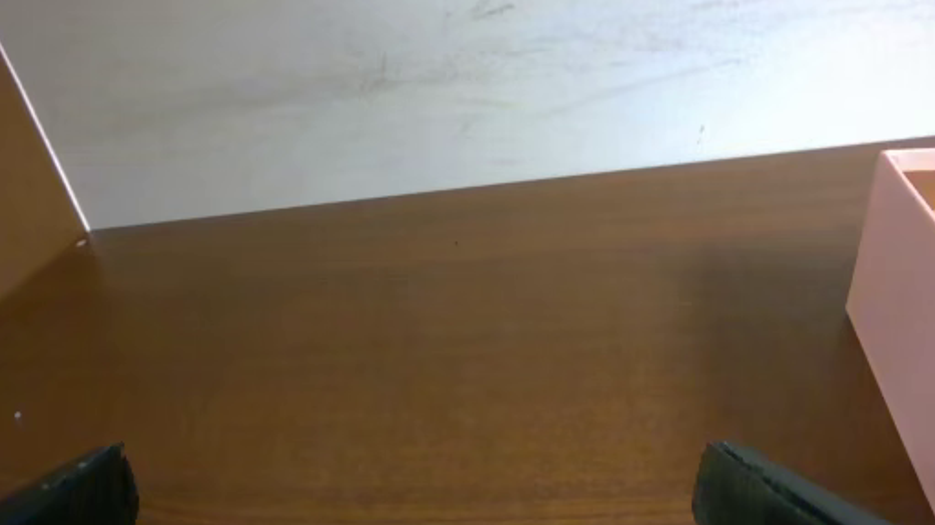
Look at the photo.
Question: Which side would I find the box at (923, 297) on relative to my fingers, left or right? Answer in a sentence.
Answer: From the hand's current position, the box at (923, 297) is to the right.

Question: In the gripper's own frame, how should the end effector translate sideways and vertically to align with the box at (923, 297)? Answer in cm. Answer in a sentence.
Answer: In the gripper's frame, pointing the fingers straight at the box at (923, 297) calls for a shift of 22.1 cm right and 5.4 cm down.

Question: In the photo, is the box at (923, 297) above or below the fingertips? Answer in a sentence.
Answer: In the photo, the box at (923, 297) is above the fingertips.

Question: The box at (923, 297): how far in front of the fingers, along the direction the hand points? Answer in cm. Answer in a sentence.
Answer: The gripper's remaining advance to be level with the box at (923, 297) is 15.5 cm.

